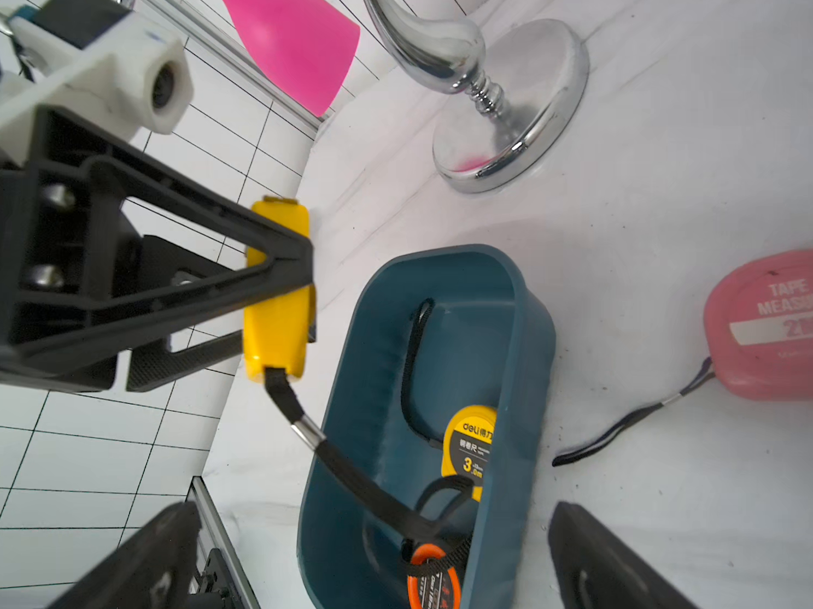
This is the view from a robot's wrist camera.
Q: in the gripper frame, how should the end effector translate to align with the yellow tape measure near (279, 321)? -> left by 0.035 meters; up by 0.028 meters
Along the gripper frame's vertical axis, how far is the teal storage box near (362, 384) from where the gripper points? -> down by 0.106 meters
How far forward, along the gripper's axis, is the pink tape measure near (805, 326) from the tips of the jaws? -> about 0.070 meters
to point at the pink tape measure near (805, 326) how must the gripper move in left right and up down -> right by 0.174 meters; up by 0.017 meters
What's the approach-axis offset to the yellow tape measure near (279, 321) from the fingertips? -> about 0.053 meters
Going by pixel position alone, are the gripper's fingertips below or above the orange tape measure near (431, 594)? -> above
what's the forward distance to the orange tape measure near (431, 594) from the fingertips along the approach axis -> about 0.065 meters
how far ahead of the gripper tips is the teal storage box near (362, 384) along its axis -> about 0.199 meters
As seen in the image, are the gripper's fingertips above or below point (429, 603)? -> above
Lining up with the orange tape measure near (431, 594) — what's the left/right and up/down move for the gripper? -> right by 0.033 meters; down by 0.150 meters
